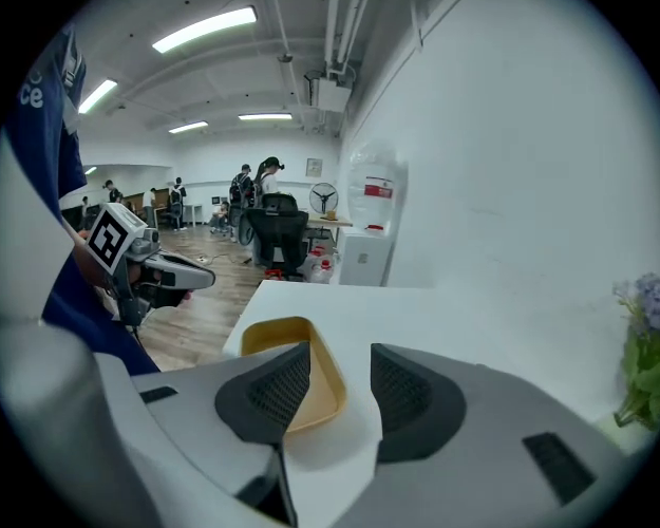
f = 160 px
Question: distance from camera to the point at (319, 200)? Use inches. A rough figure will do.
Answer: It's about 167in away.

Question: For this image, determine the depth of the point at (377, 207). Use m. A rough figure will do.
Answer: 0.85m from the camera.

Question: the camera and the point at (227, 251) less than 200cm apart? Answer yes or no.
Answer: No.

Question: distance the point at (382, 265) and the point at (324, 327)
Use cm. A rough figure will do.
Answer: About 72cm.

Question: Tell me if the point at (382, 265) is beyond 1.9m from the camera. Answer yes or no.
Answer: No.

